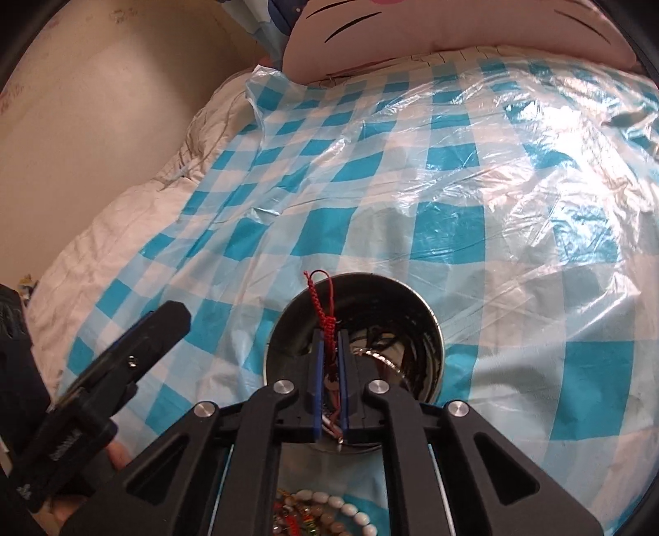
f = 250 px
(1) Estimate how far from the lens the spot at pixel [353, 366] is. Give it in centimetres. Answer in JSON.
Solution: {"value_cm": 9.1}
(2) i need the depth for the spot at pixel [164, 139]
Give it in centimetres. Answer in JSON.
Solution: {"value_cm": 59.6}
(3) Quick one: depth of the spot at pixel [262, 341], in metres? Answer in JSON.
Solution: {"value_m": 0.196}
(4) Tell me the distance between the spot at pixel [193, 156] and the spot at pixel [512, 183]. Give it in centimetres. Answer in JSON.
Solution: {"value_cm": 72.5}
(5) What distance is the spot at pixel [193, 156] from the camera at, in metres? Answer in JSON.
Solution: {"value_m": 0.576}
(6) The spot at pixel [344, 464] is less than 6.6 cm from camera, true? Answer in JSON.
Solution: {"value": false}
